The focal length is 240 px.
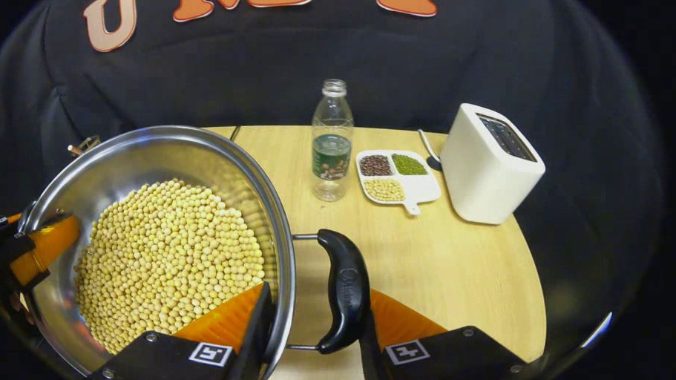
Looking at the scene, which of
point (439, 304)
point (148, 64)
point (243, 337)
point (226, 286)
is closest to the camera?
point (243, 337)

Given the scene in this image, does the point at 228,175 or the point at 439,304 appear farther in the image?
the point at 439,304

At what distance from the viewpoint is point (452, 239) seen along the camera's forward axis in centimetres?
37.2

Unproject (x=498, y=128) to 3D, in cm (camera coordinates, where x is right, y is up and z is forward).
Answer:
(32.2, 13.9, 39.4)

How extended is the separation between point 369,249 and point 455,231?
16.0 centimetres

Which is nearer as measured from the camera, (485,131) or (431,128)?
(485,131)

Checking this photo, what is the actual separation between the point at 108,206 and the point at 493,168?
1.606ft

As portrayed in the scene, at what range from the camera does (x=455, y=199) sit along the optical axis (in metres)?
0.414

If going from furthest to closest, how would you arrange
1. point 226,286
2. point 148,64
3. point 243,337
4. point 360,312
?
point 148,64 > point 226,286 > point 360,312 > point 243,337

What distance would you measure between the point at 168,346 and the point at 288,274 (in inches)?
2.66

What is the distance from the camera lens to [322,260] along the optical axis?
338mm

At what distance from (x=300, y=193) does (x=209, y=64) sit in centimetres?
46.6

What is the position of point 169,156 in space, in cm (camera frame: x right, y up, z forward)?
(-14.5, 3.6, 17.6)

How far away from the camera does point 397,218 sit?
405 millimetres

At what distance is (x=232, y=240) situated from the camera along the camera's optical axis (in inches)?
6.82

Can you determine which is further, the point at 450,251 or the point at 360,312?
the point at 450,251

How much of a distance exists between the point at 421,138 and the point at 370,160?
22.3cm

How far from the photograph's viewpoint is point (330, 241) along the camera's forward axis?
0.134m

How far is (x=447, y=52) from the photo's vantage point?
494mm

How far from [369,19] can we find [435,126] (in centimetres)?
39.9

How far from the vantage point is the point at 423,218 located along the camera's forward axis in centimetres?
40.6

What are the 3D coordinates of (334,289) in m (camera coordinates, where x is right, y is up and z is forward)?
(0.000, -0.056, 0.114)

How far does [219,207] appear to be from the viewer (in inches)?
7.42
